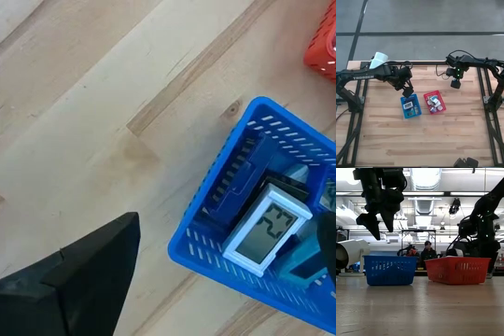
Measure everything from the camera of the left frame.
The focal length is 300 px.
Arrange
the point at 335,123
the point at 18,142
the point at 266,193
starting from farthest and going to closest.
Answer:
the point at 335,123 → the point at 18,142 → the point at 266,193

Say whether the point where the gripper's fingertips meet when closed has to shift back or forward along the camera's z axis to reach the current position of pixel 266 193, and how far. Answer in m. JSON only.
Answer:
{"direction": "forward", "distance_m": 0.092}

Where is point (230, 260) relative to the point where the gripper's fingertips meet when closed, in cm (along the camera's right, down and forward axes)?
(2.3, 4.7, 10.9)

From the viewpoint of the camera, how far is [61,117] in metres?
0.22

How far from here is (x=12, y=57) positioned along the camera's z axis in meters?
0.21

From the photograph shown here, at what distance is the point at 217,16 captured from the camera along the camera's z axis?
22.3 centimetres

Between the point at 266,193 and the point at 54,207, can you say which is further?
the point at 54,207

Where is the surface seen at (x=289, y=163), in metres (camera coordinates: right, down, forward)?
(0.099, -0.004, 0.235)

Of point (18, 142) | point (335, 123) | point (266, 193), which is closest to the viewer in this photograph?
point (266, 193)

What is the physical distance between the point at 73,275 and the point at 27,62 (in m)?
0.19

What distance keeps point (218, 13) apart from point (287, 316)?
0.870 feet

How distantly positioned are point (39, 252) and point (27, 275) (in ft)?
0.61

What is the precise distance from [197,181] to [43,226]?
118mm

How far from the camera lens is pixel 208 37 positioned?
22.5cm

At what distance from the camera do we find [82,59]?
21.9cm

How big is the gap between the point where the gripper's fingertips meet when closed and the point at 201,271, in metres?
0.09

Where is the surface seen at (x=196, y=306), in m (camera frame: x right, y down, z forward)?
(0.024, 0.117, 0.252)

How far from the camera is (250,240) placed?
0.21m

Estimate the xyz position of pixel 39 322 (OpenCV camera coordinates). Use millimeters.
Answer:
(-22, 27, 54)

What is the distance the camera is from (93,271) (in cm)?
7.2

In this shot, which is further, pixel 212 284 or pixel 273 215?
pixel 212 284

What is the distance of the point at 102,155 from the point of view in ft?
0.75

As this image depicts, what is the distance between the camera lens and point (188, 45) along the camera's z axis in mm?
224

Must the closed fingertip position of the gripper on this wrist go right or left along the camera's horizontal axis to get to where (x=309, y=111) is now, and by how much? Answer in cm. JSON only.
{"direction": "right", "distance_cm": 9.5}

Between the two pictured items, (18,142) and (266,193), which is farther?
(18,142)

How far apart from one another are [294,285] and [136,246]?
188 mm

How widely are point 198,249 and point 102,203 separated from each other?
8.0 centimetres
